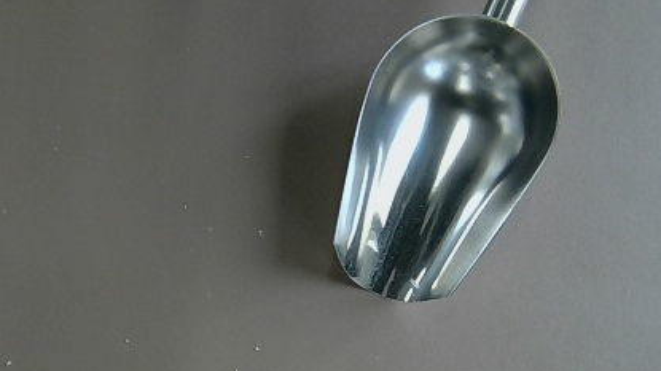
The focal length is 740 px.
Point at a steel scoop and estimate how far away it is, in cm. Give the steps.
Pixel: (457, 123)
Edges: (371, 76), (557, 122)
Apparent size = √((557 - 371)² + (122 - 76)²) = 192 px
Actual size ≈ 9.6 cm
Distance = focal length · actual size / apparent size = 740 · 9.6 / 192 = 37.0 cm
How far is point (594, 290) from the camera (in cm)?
41.1
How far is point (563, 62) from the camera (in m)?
0.419
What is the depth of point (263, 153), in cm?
41.2
